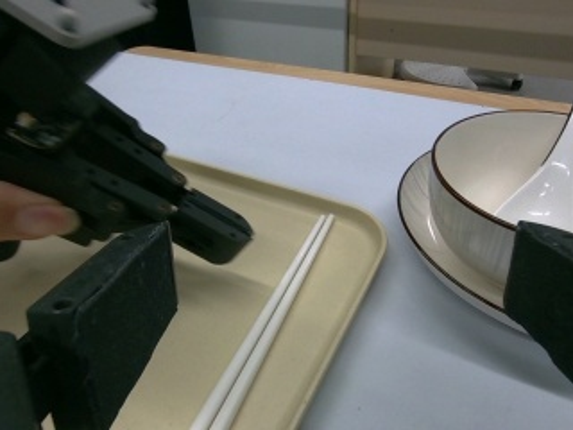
Q1. Do you think the spot at (162, 253) or the spot at (505, 18) is closer to the camera? Tell me briefly.
A1. The spot at (162, 253), by the look of it.

Q2. Can you estimate how far the spot at (162, 253) is from the spot at (188, 33)? Tell me briefly.
A2. 172.6 cm

Q3. Between the spot at (448, 400) and the spot at (559, 92), what's closest to the camera? Tell me briefly.
A3. The spot at (448, 400), by the look of it.

Q4. How far does the spot at (299, 97) lie from the point of view of this shot? Tell me briefly.
A4. Approximately 43.1 cm.

